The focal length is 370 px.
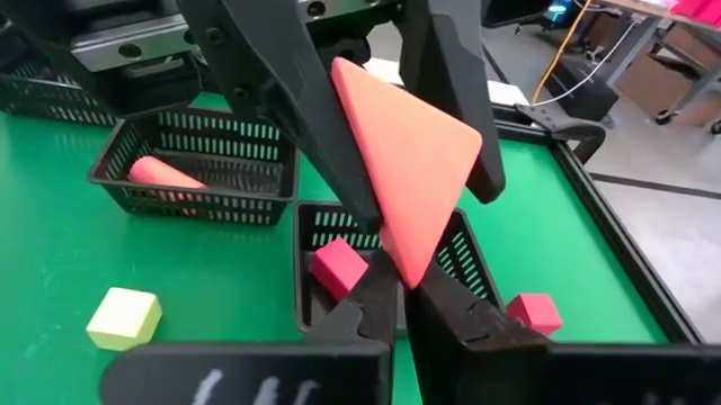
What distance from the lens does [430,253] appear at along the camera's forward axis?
9.0 centimetres

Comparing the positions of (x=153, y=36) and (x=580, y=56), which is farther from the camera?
(x=580, y=56)

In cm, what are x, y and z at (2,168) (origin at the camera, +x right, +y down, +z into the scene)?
(-29.9, -3.0, 30.1)

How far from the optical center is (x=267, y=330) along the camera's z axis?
0.868ft

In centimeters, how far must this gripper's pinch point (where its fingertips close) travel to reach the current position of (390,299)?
3.6

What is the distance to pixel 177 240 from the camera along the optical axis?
11.63 inches

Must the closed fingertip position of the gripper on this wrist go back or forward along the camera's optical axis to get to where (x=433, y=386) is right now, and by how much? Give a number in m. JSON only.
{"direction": "back", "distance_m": 0.036}

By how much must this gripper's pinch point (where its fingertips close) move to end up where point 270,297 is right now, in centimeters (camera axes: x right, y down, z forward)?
(-8.1, 5.3, 17.3)

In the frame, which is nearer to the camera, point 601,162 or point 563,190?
point 563,190

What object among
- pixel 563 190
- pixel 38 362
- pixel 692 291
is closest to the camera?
pixel 38 362

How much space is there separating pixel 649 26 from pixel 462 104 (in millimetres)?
3063

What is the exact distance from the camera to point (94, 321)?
0.705 feet

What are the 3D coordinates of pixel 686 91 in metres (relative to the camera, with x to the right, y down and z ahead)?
(2.330, -0.812, 2.591)

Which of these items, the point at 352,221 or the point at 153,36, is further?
the point at 352,221

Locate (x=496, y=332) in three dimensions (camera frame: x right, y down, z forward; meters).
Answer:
(0.022, 0.021, 0.061)

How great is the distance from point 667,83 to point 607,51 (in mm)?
493

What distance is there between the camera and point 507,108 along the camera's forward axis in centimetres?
54.8

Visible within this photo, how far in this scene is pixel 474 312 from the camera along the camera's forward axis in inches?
2.68

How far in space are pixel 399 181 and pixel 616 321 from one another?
36.7 cm

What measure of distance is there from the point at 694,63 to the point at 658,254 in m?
1.801

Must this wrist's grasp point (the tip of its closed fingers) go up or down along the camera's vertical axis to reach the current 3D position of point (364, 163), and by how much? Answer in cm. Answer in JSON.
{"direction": "up", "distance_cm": 2.9}

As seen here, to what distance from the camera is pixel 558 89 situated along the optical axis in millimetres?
2541

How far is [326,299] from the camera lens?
28.8cm

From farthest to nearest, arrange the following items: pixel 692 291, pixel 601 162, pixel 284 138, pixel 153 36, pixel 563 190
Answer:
pixel 601 162 → pixel 692 291 → pixel 563 190 → pixel 284 138 → pixel 153 36

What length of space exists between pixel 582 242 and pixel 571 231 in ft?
0.055

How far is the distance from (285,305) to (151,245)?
0.384ft

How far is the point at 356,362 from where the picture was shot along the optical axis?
0.115 ft
